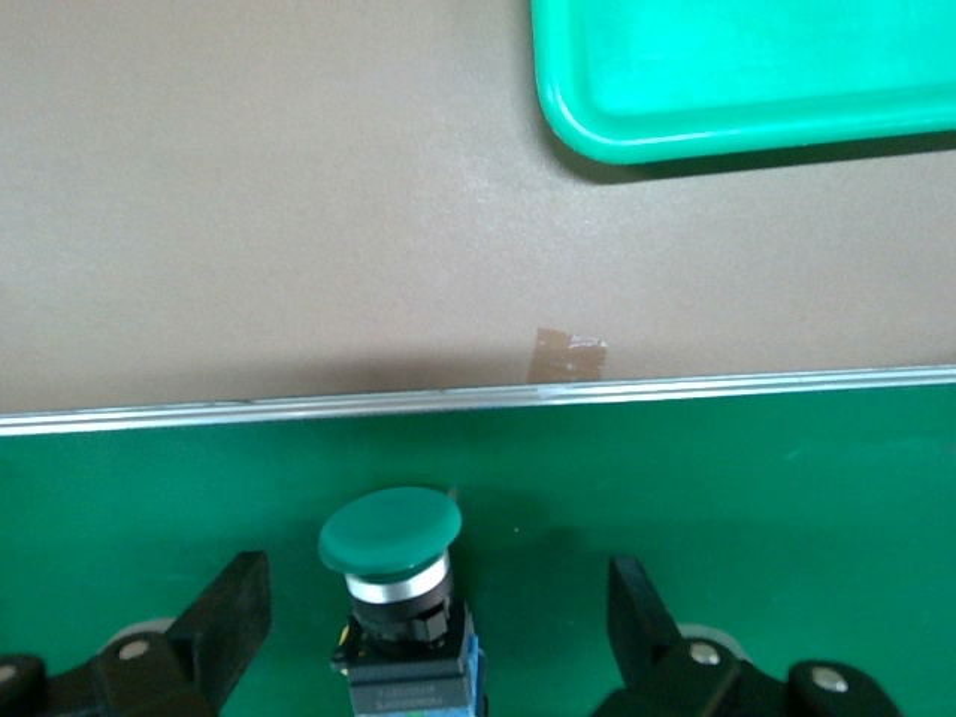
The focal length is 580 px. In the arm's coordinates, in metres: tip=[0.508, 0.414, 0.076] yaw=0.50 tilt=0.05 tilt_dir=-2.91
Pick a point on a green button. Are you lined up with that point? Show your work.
Green button: at (393, 581)
Where the gripper would land: (443, 571)
Error right in the picture ≈ -0.012 m
Error up in the picture ≈ 0.003 m
Picture right, in the arm's axes = (cos(yaw), sin(yaw)) = (cos(0.50), sin(0.50)) = (0.878, 0.479)
Picture up, in the arm's axes = (-sin(yaw), cos(yaw)) = (-0.479, 0.878)
Move = error right * picture right + error up * picture up = -0.012 * (0.878, 0.479) + 0.003 * (-0.479, 0.878) = (-0.012, -0.003) m
Target = tip + move = (0.508, 0.414) + (-0.012, -0.003) = (0.496, 0.411) m
Length of the move = sqrt((-0.012)^2 + (-0.003)^2) = 0.012 m
Lined up (within 0.02 m)? 0.012 < 0.02, so yes
